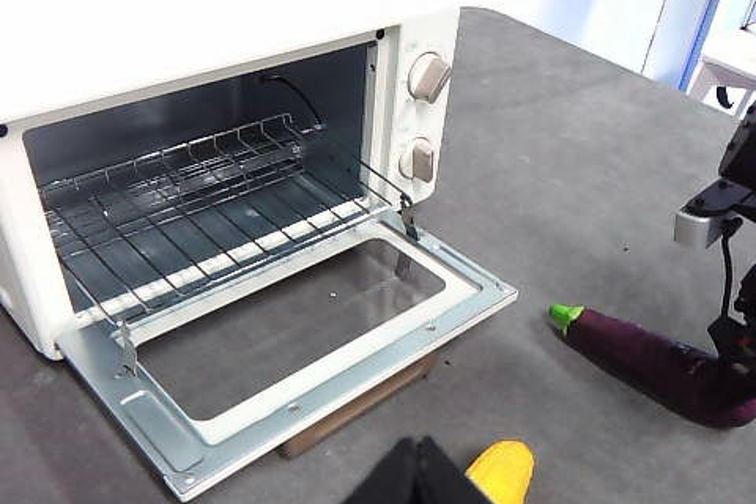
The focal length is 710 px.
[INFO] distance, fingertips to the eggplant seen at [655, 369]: 0.447 m
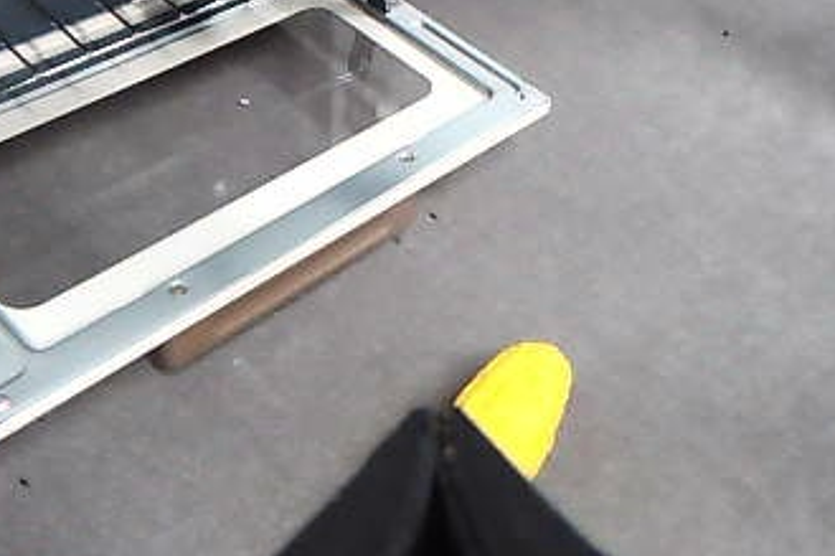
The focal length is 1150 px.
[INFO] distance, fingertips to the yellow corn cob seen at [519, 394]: 0.309 m
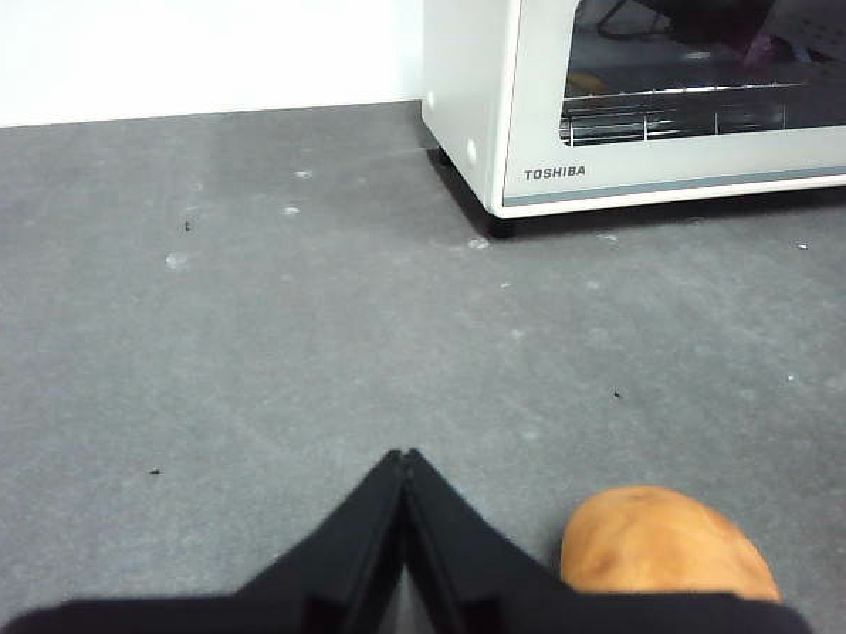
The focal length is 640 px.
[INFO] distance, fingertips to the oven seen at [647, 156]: 0.368 m
